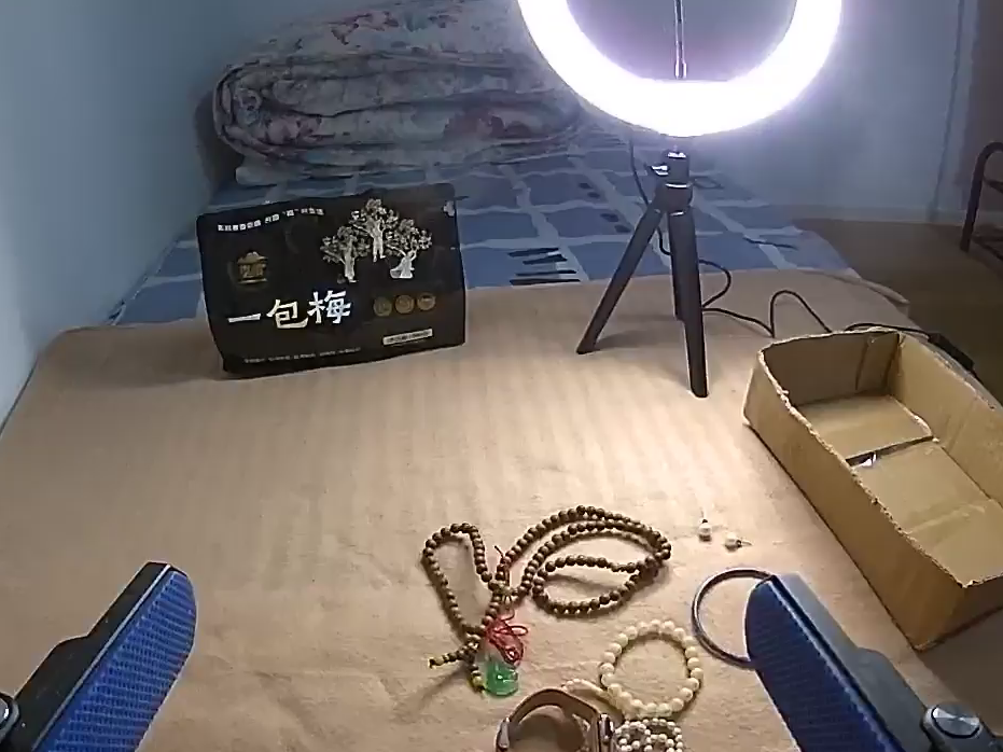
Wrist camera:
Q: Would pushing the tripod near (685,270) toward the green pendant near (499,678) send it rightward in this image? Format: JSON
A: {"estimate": "no"}
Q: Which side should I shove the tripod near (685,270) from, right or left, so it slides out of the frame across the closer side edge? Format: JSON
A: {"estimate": "left"}
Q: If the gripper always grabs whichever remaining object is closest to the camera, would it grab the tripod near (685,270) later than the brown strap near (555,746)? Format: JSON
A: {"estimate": "yes"}
